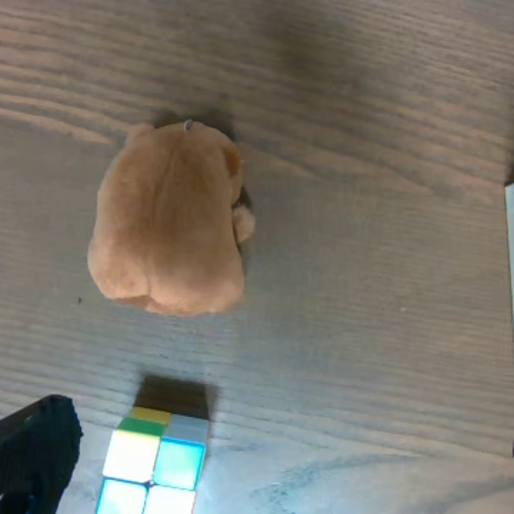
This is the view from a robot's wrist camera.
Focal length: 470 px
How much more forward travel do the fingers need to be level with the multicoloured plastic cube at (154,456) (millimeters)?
about 108 millimeters
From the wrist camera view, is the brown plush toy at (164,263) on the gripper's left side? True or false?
true
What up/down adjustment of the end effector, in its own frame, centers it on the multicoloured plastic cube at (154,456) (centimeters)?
down by 13.6 centimeters
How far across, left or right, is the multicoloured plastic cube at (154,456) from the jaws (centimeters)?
left by 7.4 centimeters
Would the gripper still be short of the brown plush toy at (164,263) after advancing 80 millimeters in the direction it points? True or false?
true
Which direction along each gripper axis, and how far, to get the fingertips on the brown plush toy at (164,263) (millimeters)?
left by 62 millimeters, then down by 30 millimeters, then forward by 133 millimeters
